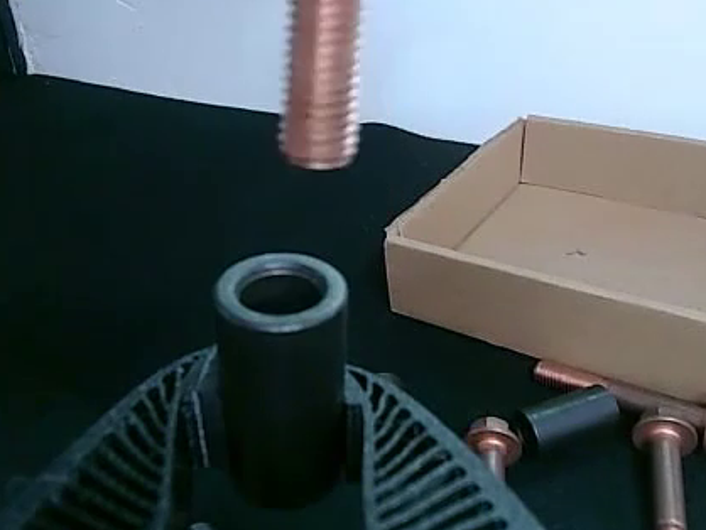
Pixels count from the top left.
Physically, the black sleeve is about 1.6 in in length.
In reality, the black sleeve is 0.7 in wide.
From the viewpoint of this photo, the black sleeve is 4.1 in away.
